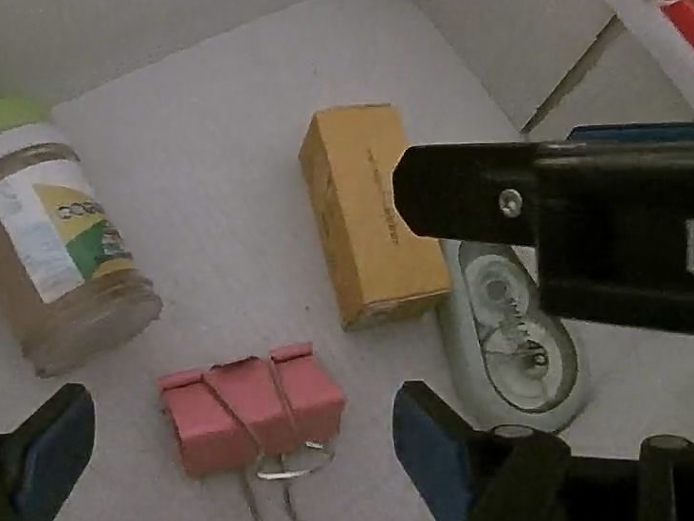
Q1. Looking at the front of a transparency of this image, is the pink binder clip on the right or left of the green lid?
A1. Right

Q2. Which side should I shove the green lid from, right or left, so it slides out of the frame across the closer side edge?
A2. Right

